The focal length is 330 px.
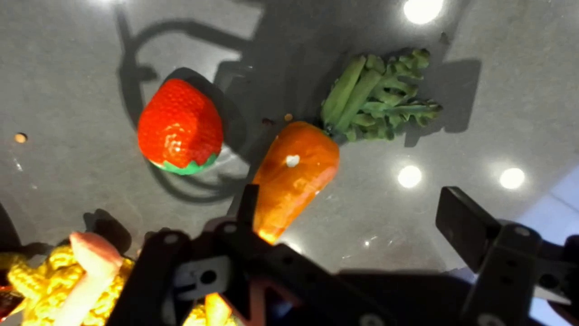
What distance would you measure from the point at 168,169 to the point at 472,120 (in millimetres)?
192

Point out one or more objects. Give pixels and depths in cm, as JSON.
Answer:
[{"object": "orange toy carrot", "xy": [299, 167], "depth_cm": 17.9}, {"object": "red strawberry", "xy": [181, 122], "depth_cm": 16.7}]

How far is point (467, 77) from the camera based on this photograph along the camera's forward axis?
20.6 cm

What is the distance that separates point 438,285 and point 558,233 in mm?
244

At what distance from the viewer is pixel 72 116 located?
0.202 meters

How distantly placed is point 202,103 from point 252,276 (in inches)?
4.42

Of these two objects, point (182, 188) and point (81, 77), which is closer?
point (81, 77)

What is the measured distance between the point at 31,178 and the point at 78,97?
0.068 m

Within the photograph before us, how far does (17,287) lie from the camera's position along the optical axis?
0.704 ft

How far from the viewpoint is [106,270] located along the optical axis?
214mm

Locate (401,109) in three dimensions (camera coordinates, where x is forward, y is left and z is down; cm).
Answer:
(20.3, -6.8, -3.3)

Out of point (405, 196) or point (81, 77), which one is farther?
point (405, 196)

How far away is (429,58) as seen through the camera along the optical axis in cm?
18.9

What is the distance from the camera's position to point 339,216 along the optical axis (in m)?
0.243

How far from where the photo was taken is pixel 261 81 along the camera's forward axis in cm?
20.0

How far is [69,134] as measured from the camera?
20.6 cm

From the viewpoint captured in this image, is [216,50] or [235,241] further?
[216,50]

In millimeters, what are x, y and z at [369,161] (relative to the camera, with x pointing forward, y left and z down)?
(226, -54, -1)
